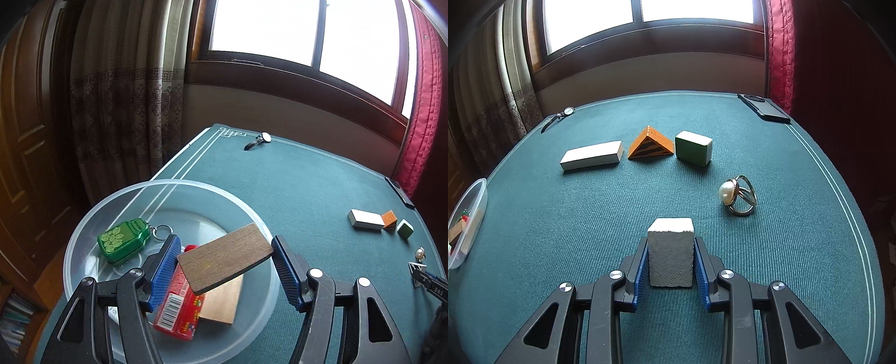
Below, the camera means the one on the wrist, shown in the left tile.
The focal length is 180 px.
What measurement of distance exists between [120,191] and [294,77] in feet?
2.31

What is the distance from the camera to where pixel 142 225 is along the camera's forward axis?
0.19m

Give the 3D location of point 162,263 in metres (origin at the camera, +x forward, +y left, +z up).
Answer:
(0.082, 0.032, -0.043)

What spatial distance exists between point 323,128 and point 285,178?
468mm

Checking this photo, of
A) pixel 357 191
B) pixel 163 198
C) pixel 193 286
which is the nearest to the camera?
pixel 193 286

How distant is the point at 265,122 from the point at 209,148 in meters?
0.40

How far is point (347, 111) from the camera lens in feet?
1.85

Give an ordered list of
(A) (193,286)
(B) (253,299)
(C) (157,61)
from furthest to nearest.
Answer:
1. (C) (157,61)
2. (B) (253,299)
3. (A) (193,286)

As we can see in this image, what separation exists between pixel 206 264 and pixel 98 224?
0.17 meters

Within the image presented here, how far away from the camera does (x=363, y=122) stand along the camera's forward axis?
55.7cm

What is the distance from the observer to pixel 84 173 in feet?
2.48

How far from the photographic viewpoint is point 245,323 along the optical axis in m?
0.13

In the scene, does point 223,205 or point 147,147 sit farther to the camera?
point 147,147

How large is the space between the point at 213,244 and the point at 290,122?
2.284 ft

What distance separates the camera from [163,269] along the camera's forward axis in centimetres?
8.0

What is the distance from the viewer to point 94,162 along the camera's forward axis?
73.1cm

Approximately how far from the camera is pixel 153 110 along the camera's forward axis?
0.65 meters

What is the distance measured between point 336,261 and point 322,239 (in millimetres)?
42

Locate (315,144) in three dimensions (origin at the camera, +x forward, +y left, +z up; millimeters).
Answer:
(681, -395, 166)

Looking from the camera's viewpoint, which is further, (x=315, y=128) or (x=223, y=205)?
(x=315, y=128)

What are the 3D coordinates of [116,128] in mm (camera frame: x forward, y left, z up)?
(694, 501, 255)

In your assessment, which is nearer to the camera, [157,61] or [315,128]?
[157,61]

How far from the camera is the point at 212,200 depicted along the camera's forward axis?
23.7 centimetres
